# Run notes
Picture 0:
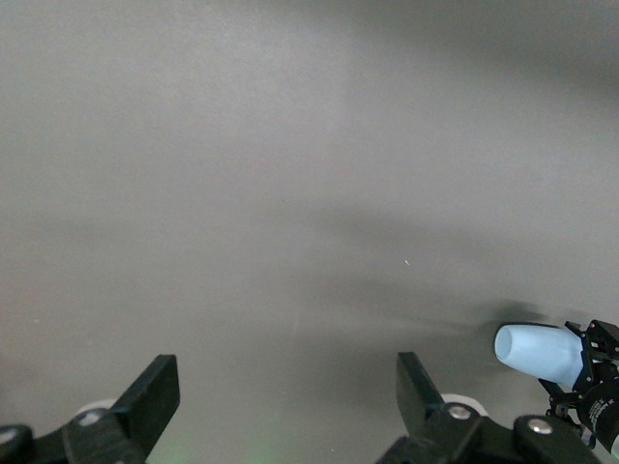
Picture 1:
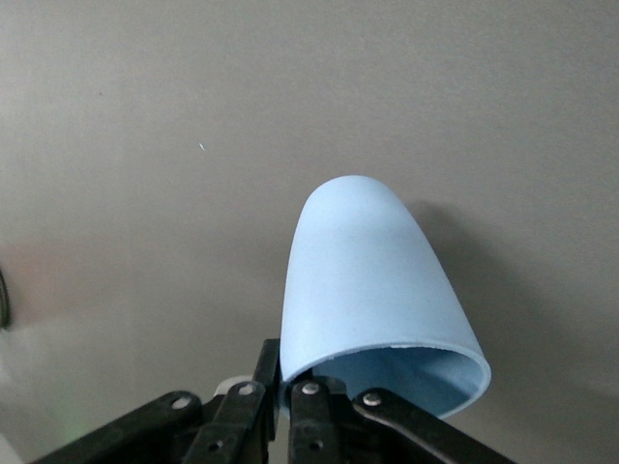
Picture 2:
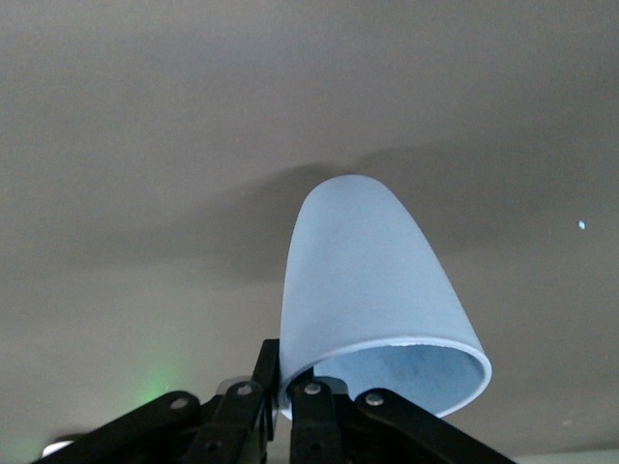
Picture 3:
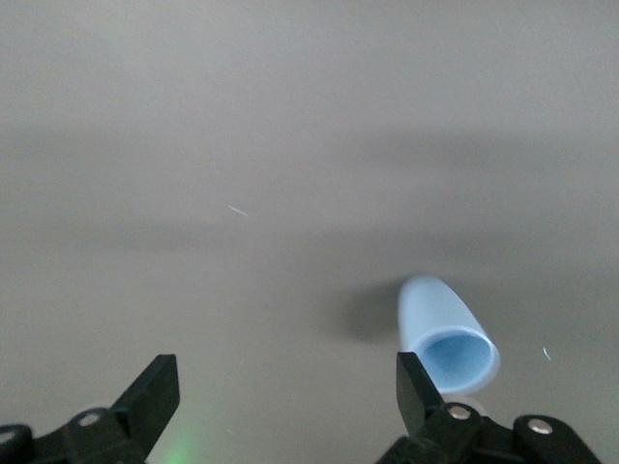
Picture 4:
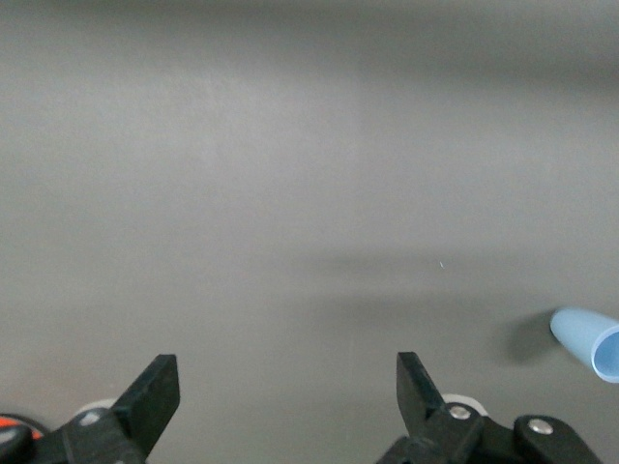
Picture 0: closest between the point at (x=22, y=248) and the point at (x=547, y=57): The point at (x=547, y=57)
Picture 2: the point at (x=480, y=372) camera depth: 14 cm
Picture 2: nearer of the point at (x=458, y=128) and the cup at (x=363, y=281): The cup at (x=363, y=281)
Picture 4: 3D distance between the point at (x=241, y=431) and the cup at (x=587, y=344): 54 cm
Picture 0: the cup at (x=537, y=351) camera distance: 50 cm
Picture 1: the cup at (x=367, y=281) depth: 13 cm
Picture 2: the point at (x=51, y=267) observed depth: 29 cm
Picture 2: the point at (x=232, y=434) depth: 9 cm
